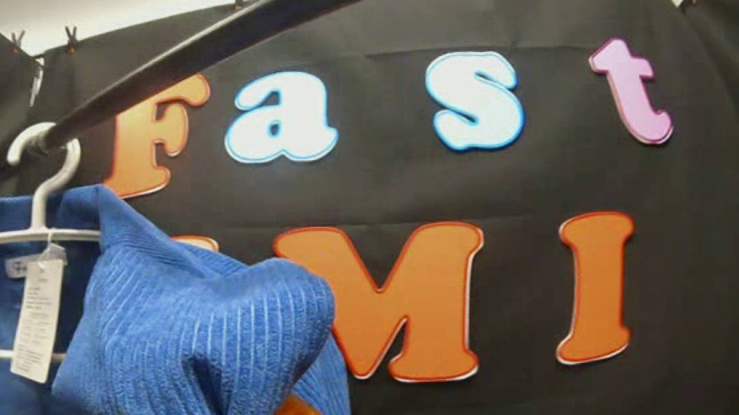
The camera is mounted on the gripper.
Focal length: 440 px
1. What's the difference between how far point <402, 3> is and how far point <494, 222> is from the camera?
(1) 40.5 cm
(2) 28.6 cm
2
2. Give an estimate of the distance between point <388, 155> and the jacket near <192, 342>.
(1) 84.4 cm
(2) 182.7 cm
1
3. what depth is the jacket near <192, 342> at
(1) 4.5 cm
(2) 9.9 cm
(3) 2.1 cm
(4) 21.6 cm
2
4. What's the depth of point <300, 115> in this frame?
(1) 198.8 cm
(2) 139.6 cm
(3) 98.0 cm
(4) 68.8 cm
3
